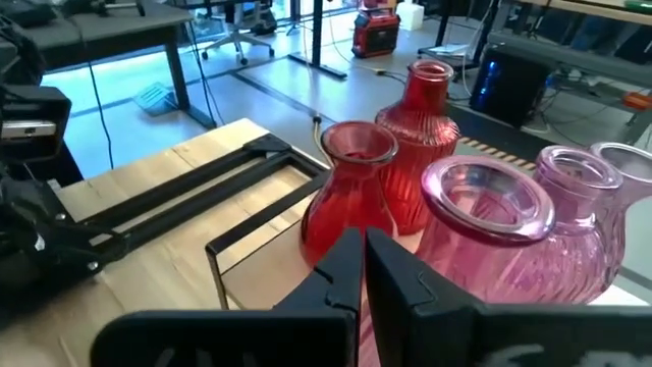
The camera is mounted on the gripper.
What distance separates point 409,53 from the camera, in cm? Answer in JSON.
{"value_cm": 367}
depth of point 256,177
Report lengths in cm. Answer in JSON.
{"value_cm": 53}
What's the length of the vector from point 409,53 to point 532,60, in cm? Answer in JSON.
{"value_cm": 158}
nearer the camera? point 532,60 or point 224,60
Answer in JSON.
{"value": "point 532,60"}
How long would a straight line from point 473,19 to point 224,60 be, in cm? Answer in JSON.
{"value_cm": 281}
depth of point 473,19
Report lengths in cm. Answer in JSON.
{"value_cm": 376}
